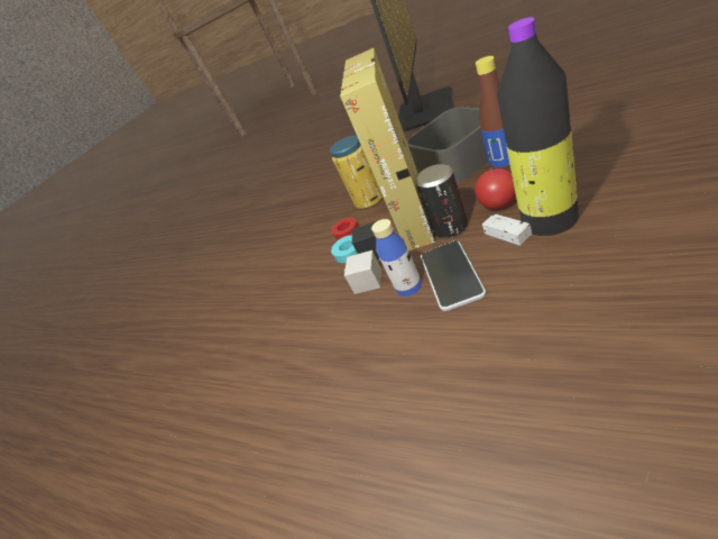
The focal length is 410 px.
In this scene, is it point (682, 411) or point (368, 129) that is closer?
point (682, 411)

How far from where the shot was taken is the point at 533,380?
1.653 ft

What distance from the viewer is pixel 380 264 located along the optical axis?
0.790 meters

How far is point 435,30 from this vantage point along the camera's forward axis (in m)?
1.903

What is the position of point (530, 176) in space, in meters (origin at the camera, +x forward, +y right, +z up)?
(0.611, 0.253, 0.137)

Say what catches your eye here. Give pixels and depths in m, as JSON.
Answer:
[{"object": "phone", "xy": [452, 276], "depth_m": 0.677}, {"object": "jar", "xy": [356, 172], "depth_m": 0.901}]

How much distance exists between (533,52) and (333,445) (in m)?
0.564

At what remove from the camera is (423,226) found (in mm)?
749

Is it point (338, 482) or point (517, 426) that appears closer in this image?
point (517, 426)

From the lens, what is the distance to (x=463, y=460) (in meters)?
0.467

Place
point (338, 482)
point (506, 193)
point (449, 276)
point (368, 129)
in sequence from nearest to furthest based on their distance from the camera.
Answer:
1. point (338, 482)
2. point (368, 129)
3. point (449, 276)
4. point (506, 193)

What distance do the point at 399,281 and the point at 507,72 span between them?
0.334 meters

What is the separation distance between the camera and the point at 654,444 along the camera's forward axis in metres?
0.407

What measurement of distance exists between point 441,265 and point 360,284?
14.5cm

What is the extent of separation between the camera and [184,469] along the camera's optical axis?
0.614m

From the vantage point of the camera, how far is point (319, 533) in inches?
18.53

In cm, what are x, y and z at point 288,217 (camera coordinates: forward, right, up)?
(109.2, -18.5, 13.8)

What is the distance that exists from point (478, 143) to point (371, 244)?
0.329 metres
